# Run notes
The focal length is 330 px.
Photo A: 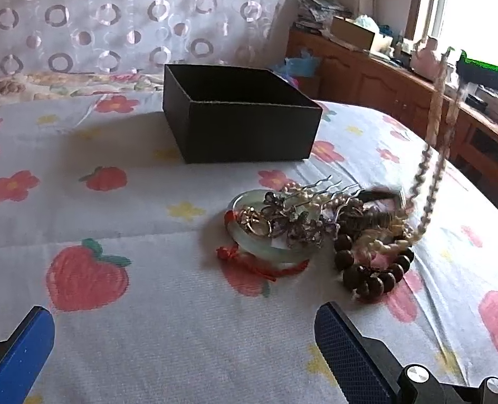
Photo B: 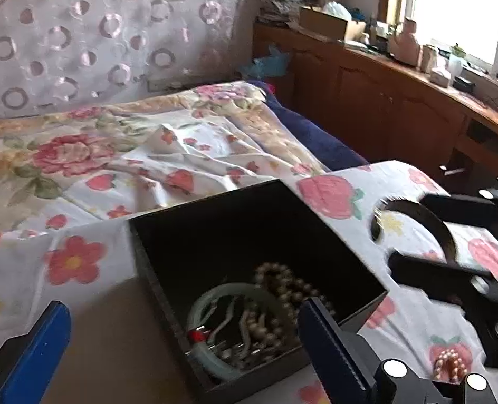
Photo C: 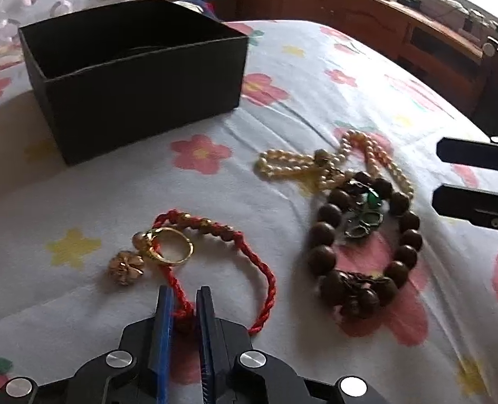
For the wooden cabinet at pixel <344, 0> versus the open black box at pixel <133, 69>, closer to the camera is the open black box.
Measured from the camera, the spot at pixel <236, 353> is 82 millimetres away.
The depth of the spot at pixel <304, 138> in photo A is 304 millimetres.
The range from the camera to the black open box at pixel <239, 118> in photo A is 263 millimetres.
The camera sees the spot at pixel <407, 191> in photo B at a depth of 394 millimetres.
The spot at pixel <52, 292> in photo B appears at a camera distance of 211 millimetres.
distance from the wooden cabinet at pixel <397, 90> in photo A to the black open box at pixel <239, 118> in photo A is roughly 1531 millimetres
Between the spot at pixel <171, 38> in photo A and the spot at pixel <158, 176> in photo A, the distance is 2003 millimetres.
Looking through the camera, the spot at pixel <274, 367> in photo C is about 74 millimetres away.
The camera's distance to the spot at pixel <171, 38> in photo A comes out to 1904 millimetres.
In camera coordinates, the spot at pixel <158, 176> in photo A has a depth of 255 millimetres.
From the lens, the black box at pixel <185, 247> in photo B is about 239 millimetres away.
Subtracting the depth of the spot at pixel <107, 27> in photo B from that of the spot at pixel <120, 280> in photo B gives -1320 millimetres.
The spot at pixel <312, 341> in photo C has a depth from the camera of 125 millimetres.
